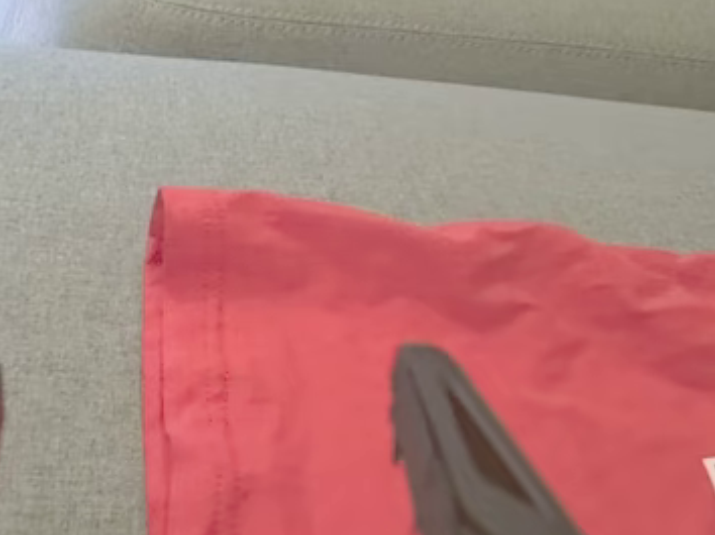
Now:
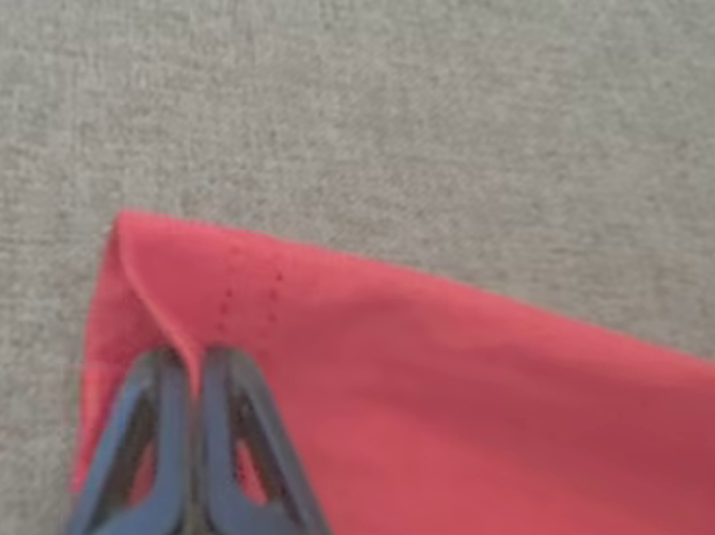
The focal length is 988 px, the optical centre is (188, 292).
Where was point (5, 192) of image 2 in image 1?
[117, 262]
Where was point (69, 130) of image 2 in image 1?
[142, 244]
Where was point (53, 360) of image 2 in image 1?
[135, 307]
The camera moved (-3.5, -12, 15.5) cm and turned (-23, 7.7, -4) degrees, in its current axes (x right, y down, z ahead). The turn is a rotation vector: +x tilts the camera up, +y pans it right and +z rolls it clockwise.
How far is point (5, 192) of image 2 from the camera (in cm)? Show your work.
Same point in image 1: (117, 262)
Lens distortion: small
With the camera's turn undone = (117, 262) rotated by (23, -7.7, 4) degrees = (-17, -180)
Shift in y = -180 − 192 = -372 px
Pixels from centre = -180 − 292 = -472 px
Depth = (focal length × move down − pixels from centre × move ahead) / shift = (988 × (-12) − (-472) × 15.5) / (-372) = (-11856 − (-7316)) / (-372) = -4540 / (-372) = 12.2 cm
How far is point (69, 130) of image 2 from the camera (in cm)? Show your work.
Same point in image 1: (142, 244)
Lens distortion: small
With the camera's turn undone = (142, 244) rotated by (23, -7.7, 4) degrees = (12, -199)
Shift in y = -199 − 130 = -329 px
Pixels from centre = -199 − 292 = -491 px
Depth = (focal length × move down − pixels from centre × move ahead) / shift = (988 × (-12) − (-491) × 15.5) / (-329) = (-11856 − (-7610.5)) / (-329) = -4245.5 / (-329) = 12.9 cm
